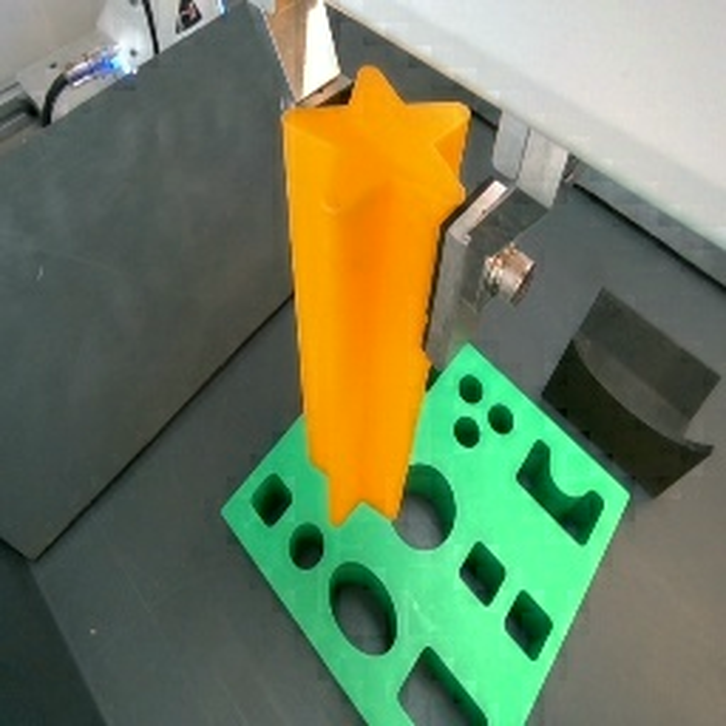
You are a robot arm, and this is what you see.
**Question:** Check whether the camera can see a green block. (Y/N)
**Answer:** Y

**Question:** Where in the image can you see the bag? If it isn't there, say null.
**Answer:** null

